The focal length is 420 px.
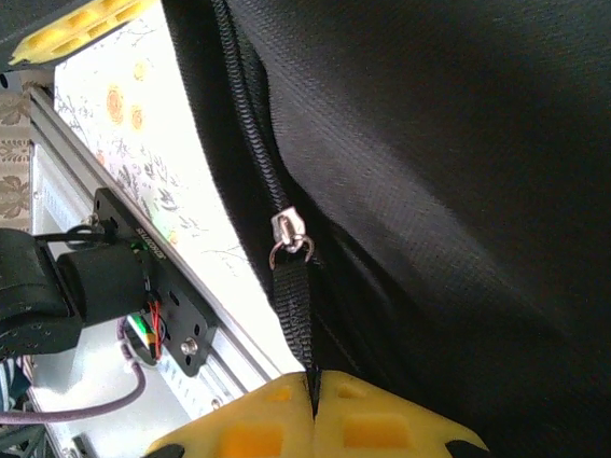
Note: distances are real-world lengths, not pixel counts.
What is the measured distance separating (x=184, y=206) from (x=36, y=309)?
0.120m

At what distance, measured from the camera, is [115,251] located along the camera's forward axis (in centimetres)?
34.5

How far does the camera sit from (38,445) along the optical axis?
2947 mm

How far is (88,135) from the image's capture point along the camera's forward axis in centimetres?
42.2

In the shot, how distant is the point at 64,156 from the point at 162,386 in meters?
0.280

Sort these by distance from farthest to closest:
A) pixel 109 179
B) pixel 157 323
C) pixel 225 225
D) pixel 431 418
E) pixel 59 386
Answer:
pixel 59 386, pixel 109 179, pixel 157 323, pixel 225 225, pixel 431 418

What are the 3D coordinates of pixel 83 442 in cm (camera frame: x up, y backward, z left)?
(-30.6, -59.6, 31.9)

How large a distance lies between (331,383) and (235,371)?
0.246m

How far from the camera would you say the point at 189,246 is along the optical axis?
1.071 ft

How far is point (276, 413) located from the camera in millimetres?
73

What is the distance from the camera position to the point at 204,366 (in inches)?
13.43

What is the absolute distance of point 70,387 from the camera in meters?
0.614

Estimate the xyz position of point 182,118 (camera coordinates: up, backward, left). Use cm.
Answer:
(8.0, -30.5, 8.9)

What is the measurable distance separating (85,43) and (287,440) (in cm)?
14.4

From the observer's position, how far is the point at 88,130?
42.0cm

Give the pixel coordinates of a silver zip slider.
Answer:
(289, 237)

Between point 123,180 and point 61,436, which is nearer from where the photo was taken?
point 123,180

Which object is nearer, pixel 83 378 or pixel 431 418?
pixel 431 418
